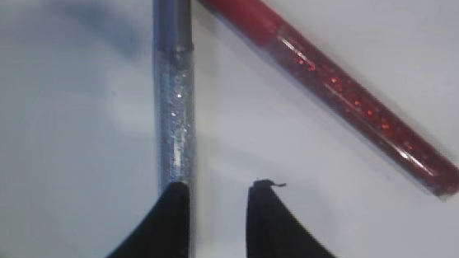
Question: Give the along-axis distance from the fingertip plane to the red cap located at 238,5. In cm, please.
Answer: approximately 5.0 centimetres

Question: Tell me whether the grey cap located at 175,10 is left or right of the end effector.
Answer: left

Question: Gripper aimed at the red cap located at 238,5, within 3 centimetres?
Answer: nope

Question: How far into the scene is the grey cap located at 175,10, counting from the camera (cm)?
Answer: approximately 14.9 centimetres

Question: As seen by the hand camera, should the hand move up or down to line up on the grey cap located at 175,10?
Answer: up

